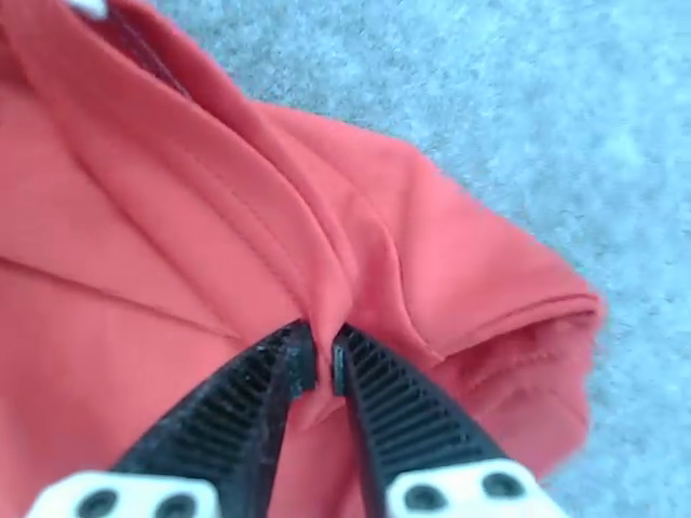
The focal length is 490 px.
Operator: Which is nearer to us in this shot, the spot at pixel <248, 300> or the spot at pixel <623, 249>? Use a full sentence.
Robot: Between the spot at pixel <248, 300> and the spot at pixel <623, 249>, the one that comes first in depth is the spot at pixel <248, 300>.
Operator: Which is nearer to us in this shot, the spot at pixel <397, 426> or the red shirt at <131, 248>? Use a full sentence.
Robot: Between the spot at pixel <397, 426> and the red shirt at <131, 248>, the one that comes first in depth is the spot at pixel <397, 426>.
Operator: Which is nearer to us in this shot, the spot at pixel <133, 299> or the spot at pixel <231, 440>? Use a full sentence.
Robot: Between the spot at pixel <133, 299> and the spot at pixel <231, 440>, the one that comes first in depth is the spot at pixel <231, 440>.
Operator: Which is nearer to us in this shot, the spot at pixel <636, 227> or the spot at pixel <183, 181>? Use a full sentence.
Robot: Between the spot at pixel <636, 227> and the spot at pixel <183, 181>, the one that comes first in depth is the spot at pixel <183, 181>.
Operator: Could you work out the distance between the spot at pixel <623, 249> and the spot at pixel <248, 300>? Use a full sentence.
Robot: As the crow flies, the spot at pixel <623, 249> to the spot at pixel <248, 300> is 12.7 cm.
